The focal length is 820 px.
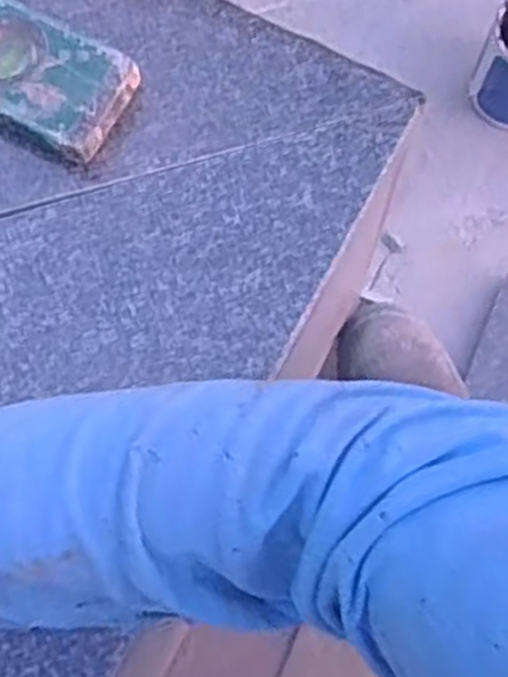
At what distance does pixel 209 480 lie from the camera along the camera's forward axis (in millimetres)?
294

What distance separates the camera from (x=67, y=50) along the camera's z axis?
1.340 ft

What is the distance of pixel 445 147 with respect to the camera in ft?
2.92

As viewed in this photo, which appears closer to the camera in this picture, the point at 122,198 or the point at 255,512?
the point at 255,512

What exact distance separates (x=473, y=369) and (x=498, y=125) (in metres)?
0.28

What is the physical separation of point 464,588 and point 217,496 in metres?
0.09

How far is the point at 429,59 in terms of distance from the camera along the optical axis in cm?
92.2

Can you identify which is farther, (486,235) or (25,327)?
(486,235)

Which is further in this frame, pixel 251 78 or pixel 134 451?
pixel 251 78

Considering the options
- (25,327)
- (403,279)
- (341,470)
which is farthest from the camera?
(403,279)

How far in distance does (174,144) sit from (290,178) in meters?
0.06

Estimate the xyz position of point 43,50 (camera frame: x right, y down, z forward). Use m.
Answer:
(-0.109, -0.149, 0.410)

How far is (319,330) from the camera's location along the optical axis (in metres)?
0.77

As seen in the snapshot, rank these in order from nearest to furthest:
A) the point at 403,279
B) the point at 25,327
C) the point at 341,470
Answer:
the point at 341,470 → the point at 25,327 → the point at 403,279

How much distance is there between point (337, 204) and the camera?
410mm

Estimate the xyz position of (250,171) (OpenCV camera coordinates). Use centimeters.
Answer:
(-0.2, -8.7, 41.6)

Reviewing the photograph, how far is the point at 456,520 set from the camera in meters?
0.25

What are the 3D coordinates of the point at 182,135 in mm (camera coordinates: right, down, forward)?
(-38, -108, 423)

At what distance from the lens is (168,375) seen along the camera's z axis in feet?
1.29

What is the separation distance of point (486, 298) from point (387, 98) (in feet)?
1.56

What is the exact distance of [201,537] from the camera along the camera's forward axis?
298 millimetres

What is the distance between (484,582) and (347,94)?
10.70 inches

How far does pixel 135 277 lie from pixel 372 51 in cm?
63.5
